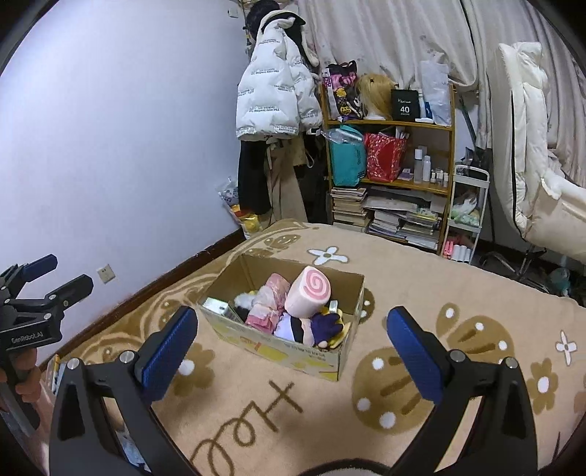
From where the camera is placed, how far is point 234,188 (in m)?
1.337

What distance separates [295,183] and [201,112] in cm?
74.3

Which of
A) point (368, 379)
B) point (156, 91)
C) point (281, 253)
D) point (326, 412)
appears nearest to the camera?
point (326, 412)

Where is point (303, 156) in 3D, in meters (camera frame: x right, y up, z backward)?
(0.067, 0.512, -1.272)

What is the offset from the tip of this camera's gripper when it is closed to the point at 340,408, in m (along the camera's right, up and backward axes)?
(0.070, -0.211, -0.136)

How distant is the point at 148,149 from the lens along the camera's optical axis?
0.971 metres

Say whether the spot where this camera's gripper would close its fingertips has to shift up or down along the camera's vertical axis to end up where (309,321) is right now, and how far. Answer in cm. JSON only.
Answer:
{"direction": "down", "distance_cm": 8.5}

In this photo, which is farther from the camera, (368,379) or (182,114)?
(182,114)

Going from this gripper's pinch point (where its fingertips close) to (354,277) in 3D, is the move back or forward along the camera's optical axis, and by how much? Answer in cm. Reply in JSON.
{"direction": "forward", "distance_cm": 22.3}

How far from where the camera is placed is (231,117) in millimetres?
1291

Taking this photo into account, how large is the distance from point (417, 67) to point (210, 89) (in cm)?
120.8

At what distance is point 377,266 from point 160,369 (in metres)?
0.537

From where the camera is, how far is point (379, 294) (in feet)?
1.480

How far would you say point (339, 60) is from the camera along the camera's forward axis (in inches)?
39.80

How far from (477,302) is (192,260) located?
1.454m

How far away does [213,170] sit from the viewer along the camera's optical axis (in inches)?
51.91

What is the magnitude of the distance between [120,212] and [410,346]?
1306 mm

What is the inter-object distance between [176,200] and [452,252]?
1.601 m

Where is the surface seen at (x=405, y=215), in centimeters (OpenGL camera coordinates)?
(62.4, 15.4, -113.2)

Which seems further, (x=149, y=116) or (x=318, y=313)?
(x=149, y=116)

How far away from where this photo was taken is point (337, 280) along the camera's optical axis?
37.4cm

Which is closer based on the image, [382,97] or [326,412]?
[326,412]

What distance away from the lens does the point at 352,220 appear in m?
1.296

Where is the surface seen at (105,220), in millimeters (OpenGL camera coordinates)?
(-975, 115, -877)

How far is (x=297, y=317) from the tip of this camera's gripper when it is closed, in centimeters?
22.0

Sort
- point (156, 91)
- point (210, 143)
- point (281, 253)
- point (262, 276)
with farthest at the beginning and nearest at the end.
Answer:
point (210, 143), point (156, 91), point (281, 253), point (262, 276)

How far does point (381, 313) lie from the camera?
1.336ft
